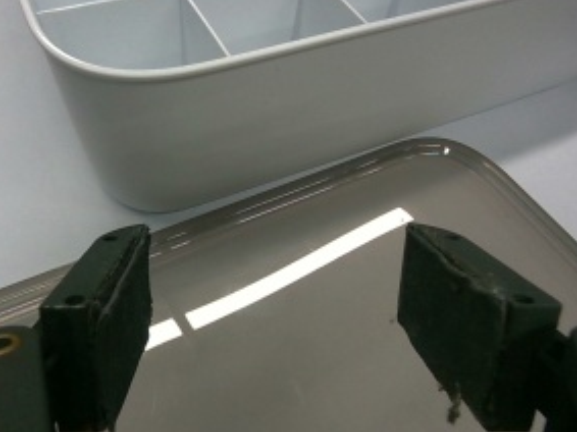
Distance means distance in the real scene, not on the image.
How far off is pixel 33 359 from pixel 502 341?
2.76 inches

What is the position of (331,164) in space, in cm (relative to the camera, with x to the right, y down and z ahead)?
(1.9, -2.4, 21.1)

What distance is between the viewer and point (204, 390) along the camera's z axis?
0.483 ft

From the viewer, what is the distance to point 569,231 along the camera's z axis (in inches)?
8.41

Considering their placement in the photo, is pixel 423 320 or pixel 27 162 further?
pixel 27 162

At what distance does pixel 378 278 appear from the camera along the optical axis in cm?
18.2

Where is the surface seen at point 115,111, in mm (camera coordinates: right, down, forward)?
(-51, -31, 126)

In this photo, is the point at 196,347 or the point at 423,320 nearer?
the point at 423,320

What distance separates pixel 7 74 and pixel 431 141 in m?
0.222

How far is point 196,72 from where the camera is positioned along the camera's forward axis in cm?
12.1

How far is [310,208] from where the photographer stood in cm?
19.6

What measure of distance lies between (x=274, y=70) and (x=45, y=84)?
0.150 m

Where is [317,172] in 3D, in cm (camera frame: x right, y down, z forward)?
(1.2, -2.0, 20.6)

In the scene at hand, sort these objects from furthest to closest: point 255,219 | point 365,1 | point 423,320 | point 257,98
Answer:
point 365,1 → point 255,219 → point 257,98 → point 423,320

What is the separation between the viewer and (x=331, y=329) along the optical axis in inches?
6.57

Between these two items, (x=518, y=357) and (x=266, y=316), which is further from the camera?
(x=266, y=316)

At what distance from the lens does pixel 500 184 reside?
22.1cm

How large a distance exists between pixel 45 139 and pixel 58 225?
0.050 m

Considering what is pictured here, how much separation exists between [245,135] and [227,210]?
0.137 feet

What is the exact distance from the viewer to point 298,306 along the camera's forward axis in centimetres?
17.0

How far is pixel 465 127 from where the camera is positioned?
243 millimetres

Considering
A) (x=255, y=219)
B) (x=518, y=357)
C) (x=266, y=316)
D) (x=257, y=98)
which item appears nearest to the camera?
(x=518, y=357)

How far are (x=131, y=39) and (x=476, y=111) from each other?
176 mm
